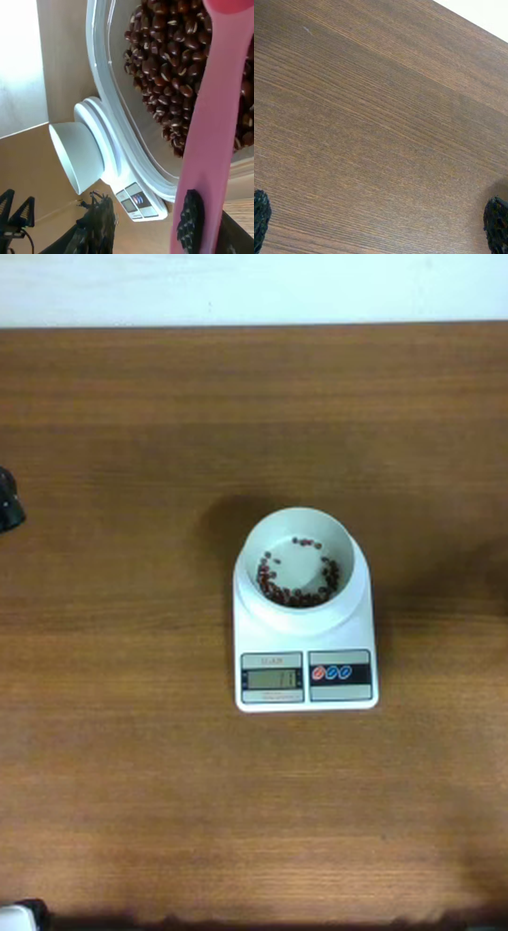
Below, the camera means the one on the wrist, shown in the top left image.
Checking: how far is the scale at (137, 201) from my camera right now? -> 13.9 inches
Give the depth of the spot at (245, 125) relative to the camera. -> 3.5 inches
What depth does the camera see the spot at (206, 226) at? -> 2.7 inches
